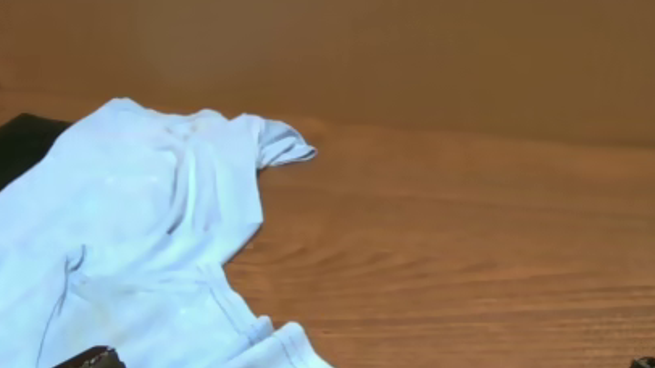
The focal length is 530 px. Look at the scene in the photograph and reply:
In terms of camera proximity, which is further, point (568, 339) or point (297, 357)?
point (568, 339)

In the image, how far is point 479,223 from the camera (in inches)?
17.47

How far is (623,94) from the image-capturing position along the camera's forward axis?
0.572 meters

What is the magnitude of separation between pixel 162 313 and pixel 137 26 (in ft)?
1.241

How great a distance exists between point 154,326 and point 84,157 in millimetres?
221

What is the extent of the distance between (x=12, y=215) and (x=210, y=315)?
176mm

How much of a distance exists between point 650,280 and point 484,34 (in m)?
0.301

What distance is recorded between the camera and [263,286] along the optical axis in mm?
365

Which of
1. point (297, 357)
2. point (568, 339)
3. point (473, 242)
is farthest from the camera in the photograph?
point (473, 242)

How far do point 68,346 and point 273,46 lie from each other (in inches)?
15.26

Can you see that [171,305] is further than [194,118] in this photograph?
No

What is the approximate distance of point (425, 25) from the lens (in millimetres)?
553

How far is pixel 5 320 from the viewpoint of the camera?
296 millimetres

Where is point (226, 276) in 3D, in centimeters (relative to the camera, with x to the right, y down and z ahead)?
(-6.9, 6.5, 37.3)

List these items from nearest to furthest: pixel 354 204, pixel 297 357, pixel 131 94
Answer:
pixel 297 357 < pixel 354 204 < pixel 131 94

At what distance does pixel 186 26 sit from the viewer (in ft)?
1.915

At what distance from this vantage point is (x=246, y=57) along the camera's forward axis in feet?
1.956

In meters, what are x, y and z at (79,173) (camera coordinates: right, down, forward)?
(-0.202, -0.008, 0.450)

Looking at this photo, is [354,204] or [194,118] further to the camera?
[194,118]

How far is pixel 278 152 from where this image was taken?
523mm

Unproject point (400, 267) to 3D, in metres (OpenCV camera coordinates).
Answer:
(0.055, 0.062, 0.387)

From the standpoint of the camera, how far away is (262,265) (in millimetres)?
384

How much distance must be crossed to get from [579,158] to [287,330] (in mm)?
411
